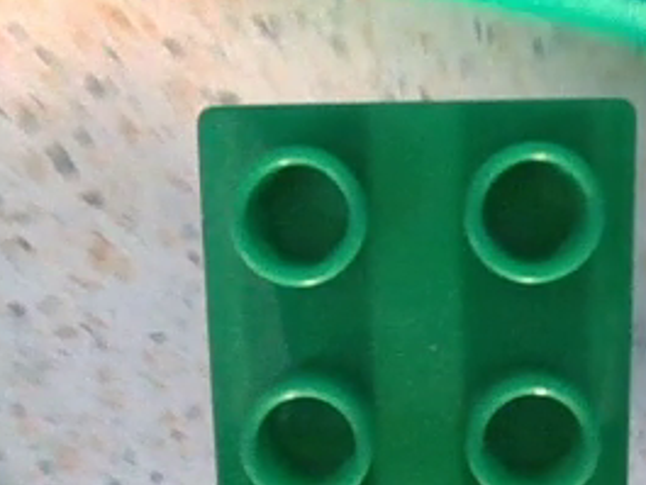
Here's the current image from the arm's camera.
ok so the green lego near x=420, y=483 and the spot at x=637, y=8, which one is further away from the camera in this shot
The spot at x=637, y=8 lies farther out.

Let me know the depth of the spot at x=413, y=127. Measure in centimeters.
That's 7.1 cm.

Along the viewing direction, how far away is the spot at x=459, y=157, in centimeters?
7.1 cm.

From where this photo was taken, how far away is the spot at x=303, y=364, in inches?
That's 2.9 in.

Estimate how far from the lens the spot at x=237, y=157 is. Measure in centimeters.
I'd say 7.3 cm.

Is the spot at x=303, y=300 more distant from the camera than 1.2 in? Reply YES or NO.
YES

